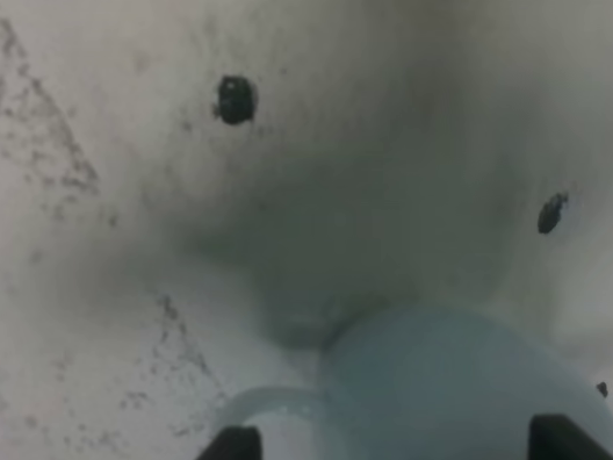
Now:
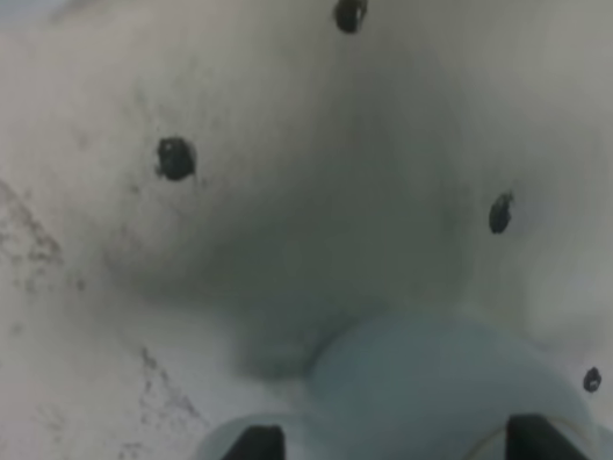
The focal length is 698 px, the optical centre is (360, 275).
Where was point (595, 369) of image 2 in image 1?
[603, 383]
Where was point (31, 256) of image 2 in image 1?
[65, 180]
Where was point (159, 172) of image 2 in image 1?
[216, 112]
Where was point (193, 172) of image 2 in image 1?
[251, 118]
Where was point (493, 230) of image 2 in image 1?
[540, 230]
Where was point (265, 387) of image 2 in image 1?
[281, 355]
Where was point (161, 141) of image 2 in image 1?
[224, 78]
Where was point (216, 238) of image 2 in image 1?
[261, 193]
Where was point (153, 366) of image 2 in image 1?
[173, 317]
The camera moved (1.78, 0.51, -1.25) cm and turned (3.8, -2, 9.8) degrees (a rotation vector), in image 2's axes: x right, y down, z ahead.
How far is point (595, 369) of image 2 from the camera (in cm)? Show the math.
In image 1: (603, 383)
Lens distortion: small
Without the rotation = (603, 383) rotated by (-3.8, 2, -9.8) degrees = (653, 386)
Disparity in x = 653 - 595 = 58 px
Pixels from centre = 653 - 360 = 293 px
Depth = (focal length * move right - pixels from centre * move ahead) / disparity = (698 * 1.78 - 293 * (-1.25)) / 58 = (1242.44 - (-366.25)) / 58 = 1608.69 / 58 = 27.7 cm
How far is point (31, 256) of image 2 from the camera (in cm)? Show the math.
In image 1: (65, 180)
Lens distortion: small
Without the rotation = (65, 180) rotated by (-3.8, 2, -9.8) degrees = (87, 276)
Disparity in x = 87 - 31 = 56 px
Pixels from centre = 87 - 360 = -273 px
Depth = (focal length * move right - pixels from centre * move ahead) / disparity = (698 * 1.78 - (-273) * (-1.25)) / 56 = (1242.44 - 341.25) / 56 = 901.19 / 56 = 16.1 cm
